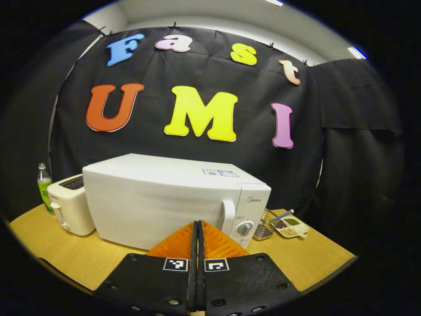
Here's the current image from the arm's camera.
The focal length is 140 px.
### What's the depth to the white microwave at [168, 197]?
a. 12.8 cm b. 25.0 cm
b. 25.0 cm

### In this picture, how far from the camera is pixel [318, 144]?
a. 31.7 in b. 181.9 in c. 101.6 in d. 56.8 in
a. 31.7 in

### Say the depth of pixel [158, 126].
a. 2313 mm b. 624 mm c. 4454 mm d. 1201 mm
b. 624 mm

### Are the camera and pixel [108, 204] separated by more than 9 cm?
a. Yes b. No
a. Yes

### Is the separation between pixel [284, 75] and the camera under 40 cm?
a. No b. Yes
a. No

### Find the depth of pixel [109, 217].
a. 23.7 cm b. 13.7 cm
a. 23.7 cm

